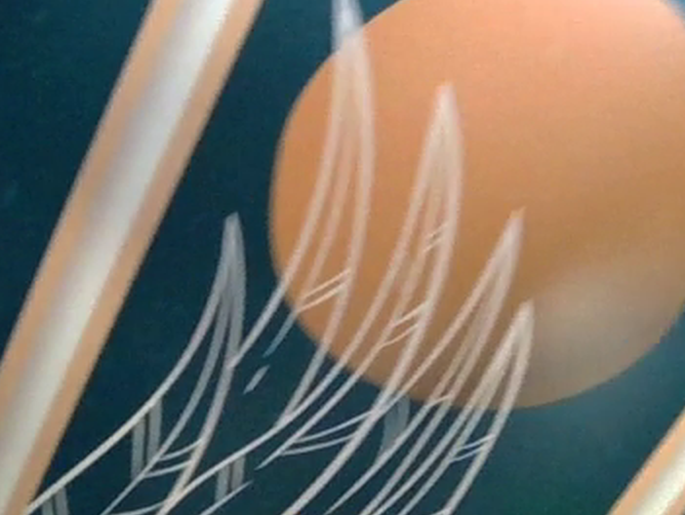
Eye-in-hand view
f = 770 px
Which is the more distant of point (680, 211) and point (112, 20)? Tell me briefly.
Farther: point (680, 211)
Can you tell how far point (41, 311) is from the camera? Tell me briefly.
The camera is 364 millimeters from point (41, 311).
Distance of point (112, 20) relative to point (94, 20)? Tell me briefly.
Somewhere around 7 millimeters.
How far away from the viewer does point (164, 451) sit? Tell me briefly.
Looks like 400 millimeters.
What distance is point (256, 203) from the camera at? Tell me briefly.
Maybe 365 millimeters.
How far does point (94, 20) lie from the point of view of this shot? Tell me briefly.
I'd estimate 327 millimeters.
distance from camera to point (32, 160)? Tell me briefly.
Depth: 341 millimeters.
